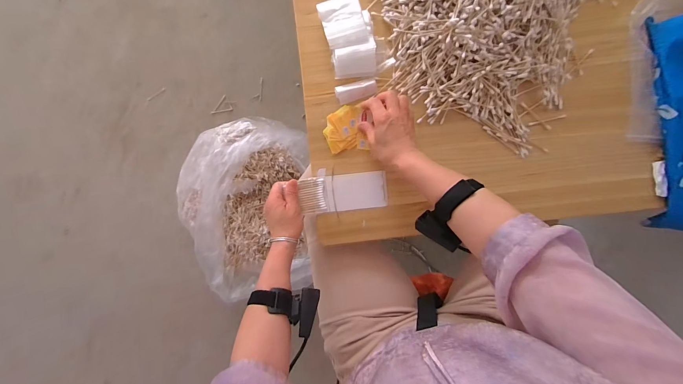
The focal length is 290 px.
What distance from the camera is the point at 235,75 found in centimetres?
93.5

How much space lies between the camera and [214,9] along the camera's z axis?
3.115 feet

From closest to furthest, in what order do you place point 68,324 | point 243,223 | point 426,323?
point 426,323 → point 243,223 → point 68,324

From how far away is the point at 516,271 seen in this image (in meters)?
0.30

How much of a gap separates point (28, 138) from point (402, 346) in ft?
4.24

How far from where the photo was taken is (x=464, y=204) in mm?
354

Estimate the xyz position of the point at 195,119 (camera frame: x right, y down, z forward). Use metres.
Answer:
(-0.460, -0.229, 0.906)

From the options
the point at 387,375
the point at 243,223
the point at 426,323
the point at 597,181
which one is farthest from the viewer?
the point at 243,223

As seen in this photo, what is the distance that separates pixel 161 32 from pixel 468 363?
119.5 centimetres

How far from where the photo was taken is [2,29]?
2.859ft

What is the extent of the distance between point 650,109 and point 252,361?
2.229ft

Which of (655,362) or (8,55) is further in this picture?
(8,55)

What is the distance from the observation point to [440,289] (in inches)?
21.75

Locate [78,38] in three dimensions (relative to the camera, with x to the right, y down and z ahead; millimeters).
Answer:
(-847, -496, 925)

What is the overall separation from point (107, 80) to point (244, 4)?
517 mm

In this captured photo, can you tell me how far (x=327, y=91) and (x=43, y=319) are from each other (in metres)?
1.38

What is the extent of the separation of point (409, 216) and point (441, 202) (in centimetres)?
11.2

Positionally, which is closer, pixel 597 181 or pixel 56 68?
pixel 597 181

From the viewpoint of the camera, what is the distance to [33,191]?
3.107 feet

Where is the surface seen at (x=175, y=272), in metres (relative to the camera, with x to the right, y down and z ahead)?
(-0.599, 0.289, 1.033)

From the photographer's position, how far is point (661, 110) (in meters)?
0.44

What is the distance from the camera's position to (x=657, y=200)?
449mm

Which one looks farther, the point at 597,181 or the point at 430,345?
the point at 597,181
